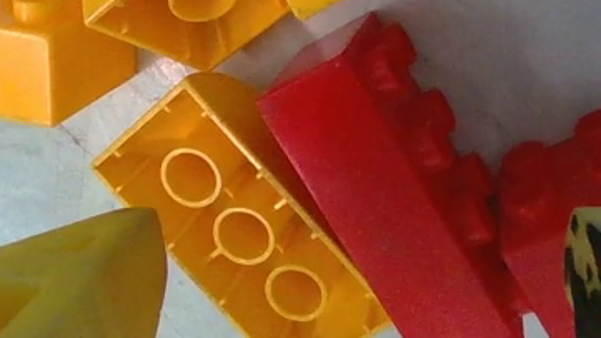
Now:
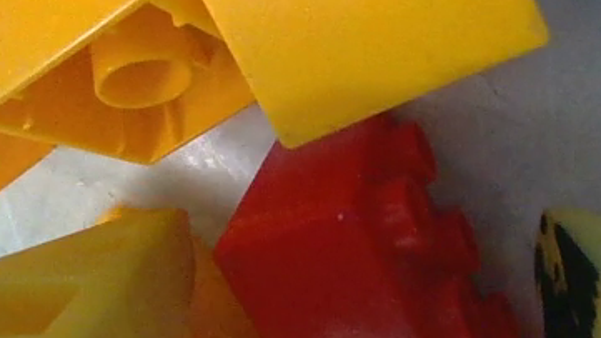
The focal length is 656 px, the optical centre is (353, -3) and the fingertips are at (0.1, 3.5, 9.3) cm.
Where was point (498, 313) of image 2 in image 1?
[475, 168]
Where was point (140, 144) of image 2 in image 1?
[200, 54]
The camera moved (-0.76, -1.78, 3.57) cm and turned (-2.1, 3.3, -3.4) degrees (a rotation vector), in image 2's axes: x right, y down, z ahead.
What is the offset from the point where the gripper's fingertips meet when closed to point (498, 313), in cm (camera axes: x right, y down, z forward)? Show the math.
Match in image 1: (475, 168)
Lens distortion: small
Without the rotation = (475, 168) rotated by (2.1, -3.3, 3.4) degrees = (426, 147)
Parallax in y = 147 − 313 = -166 px
Pixels from centre = 147 − (-3) = 150 px
Depth = (focal length × move down − pixels from centre × move ahead) ÷ parallax = (656 × (-1.78) − 150 × 3.57) ÷ (-166) = (-1167.68 − 535.5) ÷ (-166) = -1703.18 ÷ (-166) = 10.3 cm
Right of the camera = (x − centre x) × depth ÷ focal length = (498 − 353) × 10.3 ÷ 656 = 2.3 cm
Down from the camera = (y − centre y) × depth ÷ focal length = (313 − (-3)) × 10.3 ÷ 656 = 5.0 cm
From the fingertips = (right, down, depth) − fingertips = (2.3, 5.0, 10.3) − (0.1, 3.5, 9.3) = (2.2, 1.5, 1.0) cm
Between the fingers? no
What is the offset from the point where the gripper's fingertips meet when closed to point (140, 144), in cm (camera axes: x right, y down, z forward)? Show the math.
Match in image 1: (200, 54)
Lens distortion: small
Without the rotation = (200, 54) rotated by (2.1, -3.3, 3.4) degrees = (158, 20)
Parallax in y = 20 − 144 = -124 px
Pixels from centre = 20 − (-3) = 23 px
Depth = (focal length × move down − pixels from centre × move ahead) ÷ parallax = (656 × (-1.78) − 23 × 3.57) ÷ (-124) = (-1167.68 − 82.11) ÷ (-124) = -1249.79 ÷ (-124) = 10.1 cm
Right of the camera = (x − centre x) × depth ÷ focal length = (140 − 353) × 10.1 ÷ 656 = -3.3 cm
Down from the camera = (y − centre y) × depth ÷ focal length = (144 − (-3)) × 10.1 ÷ 656 = 2.3 cm
From the fingertips = (right, down, depth) − fingertips = (-3.3, 2.3, 10.1) − (0.1, 3.5, 9.3) = (-3.4, -1.2, 0.8) cm
Between the fingers? maybe
